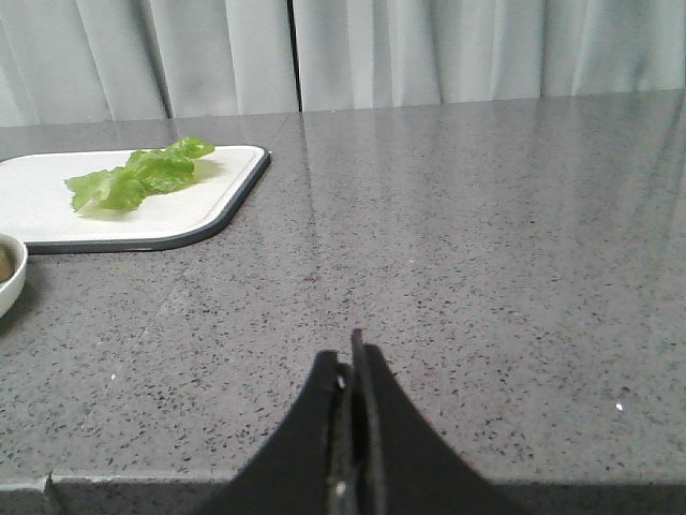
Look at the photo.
Query: What's the forward offset of the lettuce @ (163, 171) from the fingertips along the tool axis in centimeters? Reply in plain English.
Result: Looks like 37.3 cm.
Query: How far is the lettuce @ (163, 171) displaced sideways from the gripper fingers in centimeters? Reply in plain English.
Result: Close to 16.5 cm left.
